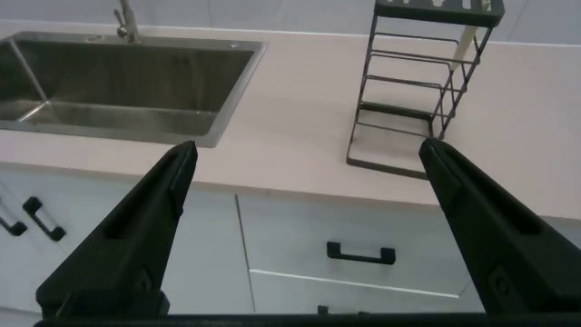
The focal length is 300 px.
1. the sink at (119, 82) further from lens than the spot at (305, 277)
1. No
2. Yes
2
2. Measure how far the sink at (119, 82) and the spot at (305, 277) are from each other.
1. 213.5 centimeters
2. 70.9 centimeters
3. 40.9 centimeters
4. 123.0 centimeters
2
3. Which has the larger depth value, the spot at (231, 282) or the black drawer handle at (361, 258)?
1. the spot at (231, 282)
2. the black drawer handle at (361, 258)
1
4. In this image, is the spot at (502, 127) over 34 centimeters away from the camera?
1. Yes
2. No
1
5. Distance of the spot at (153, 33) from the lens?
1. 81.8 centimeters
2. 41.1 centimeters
1
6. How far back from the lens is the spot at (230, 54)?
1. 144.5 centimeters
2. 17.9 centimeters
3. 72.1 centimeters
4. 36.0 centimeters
3
